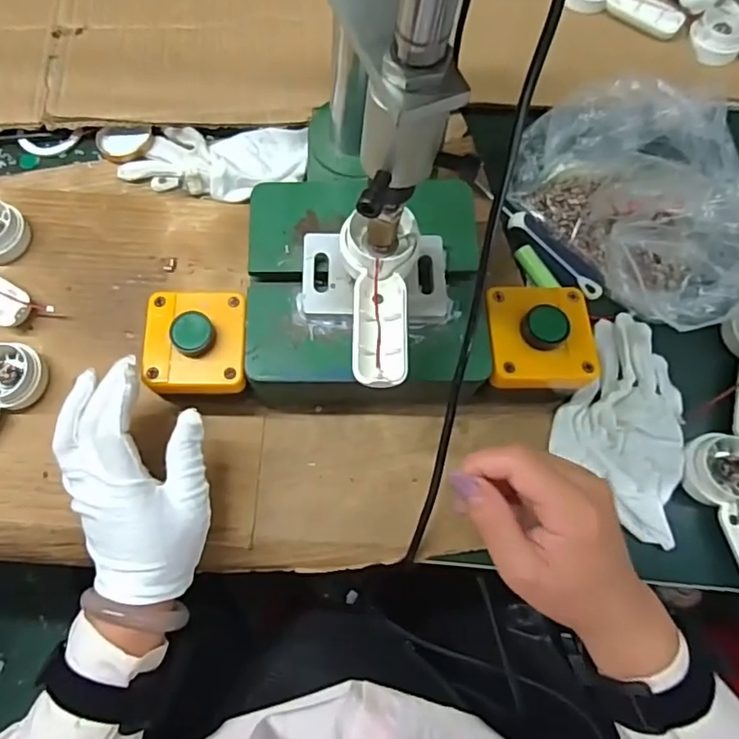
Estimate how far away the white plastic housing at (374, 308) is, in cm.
33.3
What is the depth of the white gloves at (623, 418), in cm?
40.4
